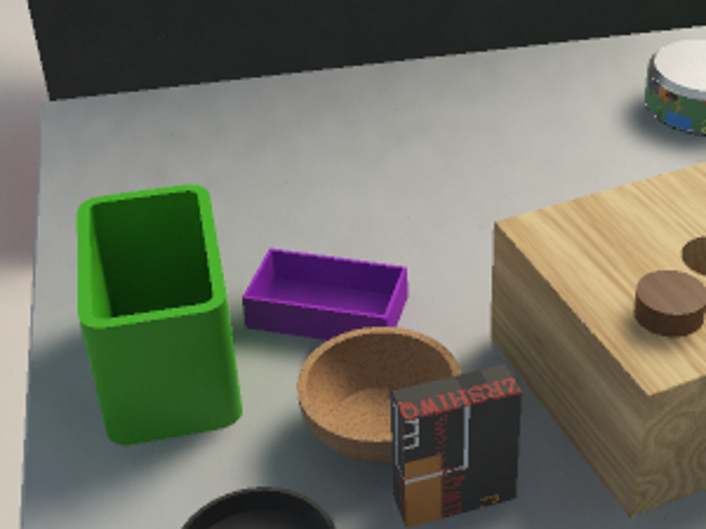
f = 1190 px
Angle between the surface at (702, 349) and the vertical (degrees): 90
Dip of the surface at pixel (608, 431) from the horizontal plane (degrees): 90
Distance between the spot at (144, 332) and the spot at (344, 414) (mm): 110
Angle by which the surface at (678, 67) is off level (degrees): 0
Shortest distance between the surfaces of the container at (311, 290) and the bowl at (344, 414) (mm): 19
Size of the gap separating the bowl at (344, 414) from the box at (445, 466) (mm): 6
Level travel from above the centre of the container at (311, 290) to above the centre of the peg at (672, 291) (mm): 193
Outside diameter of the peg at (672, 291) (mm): 32
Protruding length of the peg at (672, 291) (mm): 13
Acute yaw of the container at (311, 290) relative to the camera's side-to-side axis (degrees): 16
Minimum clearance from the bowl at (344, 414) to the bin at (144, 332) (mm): 32
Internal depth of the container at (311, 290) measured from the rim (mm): 20
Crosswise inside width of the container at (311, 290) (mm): 42
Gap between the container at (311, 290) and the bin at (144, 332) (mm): 9
